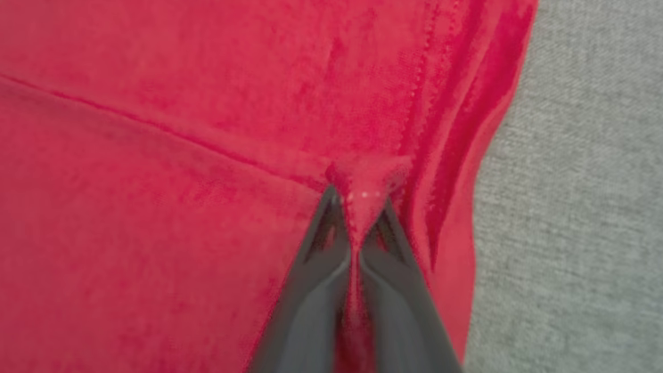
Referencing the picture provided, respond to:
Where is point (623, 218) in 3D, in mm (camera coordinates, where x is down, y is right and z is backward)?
(7, 65, -97)

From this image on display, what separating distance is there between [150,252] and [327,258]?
48 mm

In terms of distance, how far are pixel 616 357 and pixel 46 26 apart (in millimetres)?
167

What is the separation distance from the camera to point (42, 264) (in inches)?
4.18

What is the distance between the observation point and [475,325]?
0.095 m

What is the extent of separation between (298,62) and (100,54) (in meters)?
0.057

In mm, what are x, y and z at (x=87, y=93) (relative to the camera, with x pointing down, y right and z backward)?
(-25, -65, -116)

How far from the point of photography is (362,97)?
108 mm

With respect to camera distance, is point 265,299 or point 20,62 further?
point 20,62

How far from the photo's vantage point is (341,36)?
11.4 centimetres

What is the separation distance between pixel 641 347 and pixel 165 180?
0.366 feet

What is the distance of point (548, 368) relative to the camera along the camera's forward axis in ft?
0.299

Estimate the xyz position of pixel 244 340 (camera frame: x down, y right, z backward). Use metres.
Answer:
(0.033, -0.019, -0.095)

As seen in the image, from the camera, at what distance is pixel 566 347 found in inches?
3.62

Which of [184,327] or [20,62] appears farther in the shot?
[20,62]

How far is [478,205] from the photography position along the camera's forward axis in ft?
0.330

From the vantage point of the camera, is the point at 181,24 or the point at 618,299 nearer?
the point at 618,299

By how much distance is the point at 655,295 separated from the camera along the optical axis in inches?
3.64

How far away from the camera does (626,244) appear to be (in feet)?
0.314

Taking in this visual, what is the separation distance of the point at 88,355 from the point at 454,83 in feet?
0.346

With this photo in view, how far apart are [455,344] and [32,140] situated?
116 millimetres
